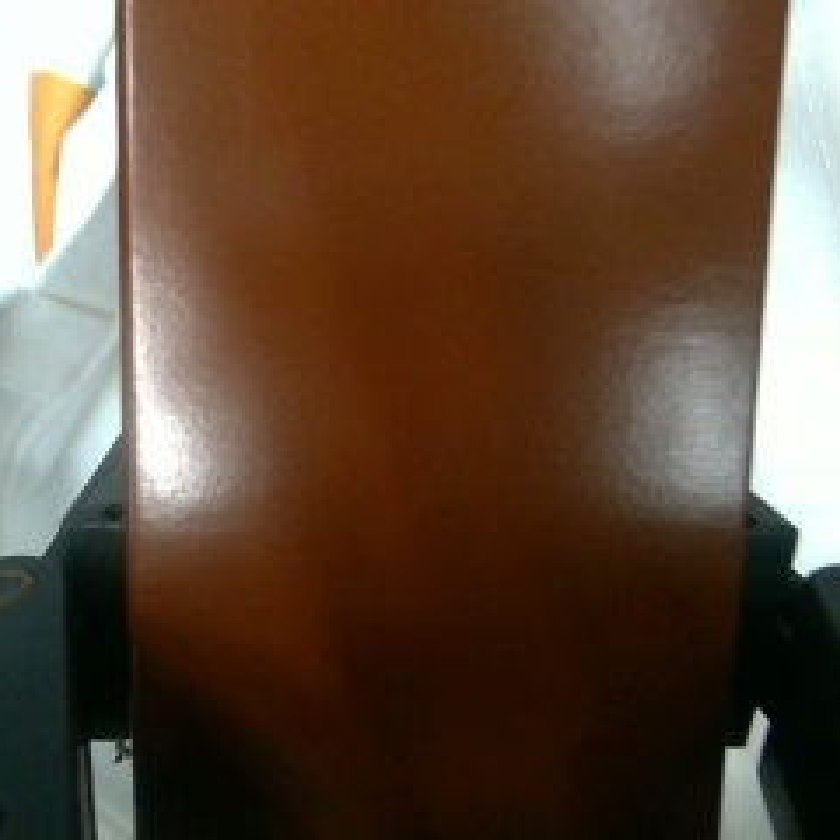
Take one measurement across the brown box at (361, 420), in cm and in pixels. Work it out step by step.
Actual size ~ 5.6 cm
Edges: (127, 420), (750, 420)
Apparent size = 750 - 127 = 623 px
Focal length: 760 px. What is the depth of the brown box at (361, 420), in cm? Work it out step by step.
Distance = focal length * actual size / apparent size = 760 * 5.6 / 623 = 6.8 cm
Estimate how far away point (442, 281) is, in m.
0.067
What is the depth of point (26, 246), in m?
0.247
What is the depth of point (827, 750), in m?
0.064
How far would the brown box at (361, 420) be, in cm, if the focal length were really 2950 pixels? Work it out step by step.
Distance = focal length * actual size / apparent size = 2950 * 5.6 / 623 = 26.5 cm
